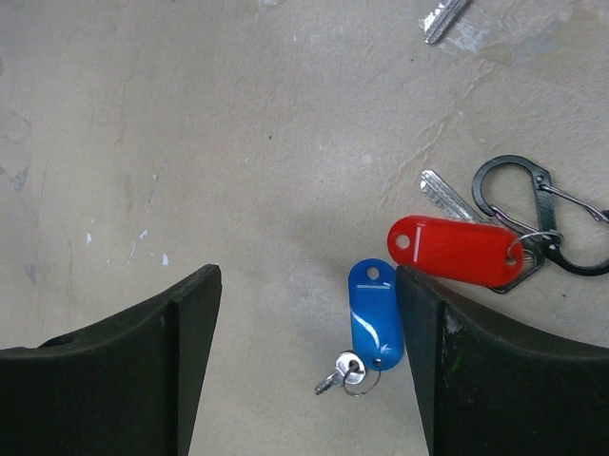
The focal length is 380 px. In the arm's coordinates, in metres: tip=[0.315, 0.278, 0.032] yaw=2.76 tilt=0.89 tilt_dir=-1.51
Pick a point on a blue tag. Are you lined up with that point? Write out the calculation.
Blue tag: at (377, 334)
Where the gripper would land if lowered vertically: (330, 263)
Gap right in the image ≈ 0.023 m
Gap up in the image ≈ -0.028 m
Image right, in the arm's axes = (cos(yaw), sin(yaw)) = (cos(2.76), sin(2.76)) = (-0.928, 0.372)
Image up, in the arm's axes = (-sin(yaw), cos(yaw)) = (-0.372, -0.928)
Move = gap right × image right + gap up × image up = 0.023 × (-0.928, 0.372) + (-0.028) × (-0.372, -0.928) = (-0.011, 0.035) m
New position = tip + move = (0.315, 0.278) + (-0.011, 0.035) = (0.304, 0.313) m
Length of the move = √((-0.011)² + 0.035²) = 0.037 m
Lined up (within 0.02 m)? 0.037 ≥ 0.02, so no
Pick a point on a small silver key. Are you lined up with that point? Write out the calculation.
Small silver key: at (345, 360)
Where the gripper would land if lowered vertically: (330, 263)
Gap right in the image ≈ 0.007 m
Gap up in the image ≈ -0.045 m
Image right, in the arm's axes = (cos(yaw), sin(yaw)) = (cos(2.76), sin(2.76)) = (-0.928, 0.372)
Image up, in the arm's axes = (-sin(yaw), cos(yaw)) = (-0.372, -0.928)
Move = gap right × image right + gap up × image up = 0.007 × (-0.928, 0.372) + (-0.045) × (-0.372, -0.928) = (0.010, 0.044) m
New position = tip + move = (0.315, 0.278) + (0.010, 0.044) = (0.325, 0.322) m
Length of the move = √(0.010² + 0.044²) = 0.045 m
Lined up (within 0.02 m)? 0.045 ≥ 0.02, so no
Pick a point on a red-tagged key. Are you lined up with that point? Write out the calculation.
Red-tagged key: at (449, 249)
Where the gripper would land if lowered vertically: (330, 263)
Gap right in the image ≈ 0.051 m
Gap up in the image ≈ 0.010 m
Image right, in the arm's axes = (cos(yaw), sin(yaw)) = (cos(2.76), sin(2.76)) = (-0.928, 0.372)
Image up, in the arm's axes = (-sin(yaw), cos(yaw)) = (-0.372, -0.928)
Move = gap right × image right + gap up × image up = 0.051 × (-0.928, 0.372) + 0.010 × (-0.372, -0.928) = (-0.051, 0.010) m
New position = tip + move = (0.315, 0.278) + (-0.051, 0.010) = (0.264, 0.288) m
Length of the move = √((-0.051)² + 0.010²) = 0.052 m
Lined up (within 0.02 m)? 0.052 ≥ 0.02, so no
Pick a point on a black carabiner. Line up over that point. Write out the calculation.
Black carabiner: at (544, 189)
Where the gripper would land if lowered vertically: (330, 263)
Gap right in the image ≈ 0.080 m
Gap up in the image ≈ 0.032 m
Image right, in the arm's axes = (cos(yaw), sin(yaw)) = (cos(2.76), sin(2.76)) = (-0.928, 0.372)
Image up, in the arm's axes = (-sin(yaw), cos(yaw)) = (-0.372, -0.928)
Move = gap right × image right + gap up × image up = 0.080 × (-0.928, 0.372) + 0.032 × (-0.372, -0.928) = (-0.086, 0.000) m
New position = tip + move = (0.315, 0.278) + (-0.086, 0.000) = (0.229, 0.278) m
Length of the move = √((-0.086)² + 0.000²) = 0.086 m
Lined up before moving (within 0.02 m)? 0.086 ≥ 0.02, so no
